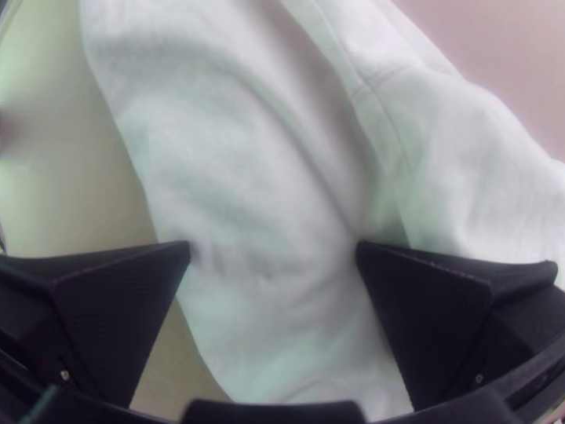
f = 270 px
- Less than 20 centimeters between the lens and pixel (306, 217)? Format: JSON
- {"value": true}
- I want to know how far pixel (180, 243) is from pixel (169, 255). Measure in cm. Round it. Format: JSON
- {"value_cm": 1}
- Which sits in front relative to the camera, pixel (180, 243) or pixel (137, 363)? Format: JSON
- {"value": "pixel (137, 363)"}
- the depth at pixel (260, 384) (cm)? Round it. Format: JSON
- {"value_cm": 12}
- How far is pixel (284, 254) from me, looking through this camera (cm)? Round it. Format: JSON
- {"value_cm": 11}
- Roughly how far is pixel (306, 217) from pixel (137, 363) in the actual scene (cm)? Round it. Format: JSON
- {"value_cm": 8}
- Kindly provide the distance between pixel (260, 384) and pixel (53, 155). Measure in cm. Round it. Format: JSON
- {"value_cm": 24}
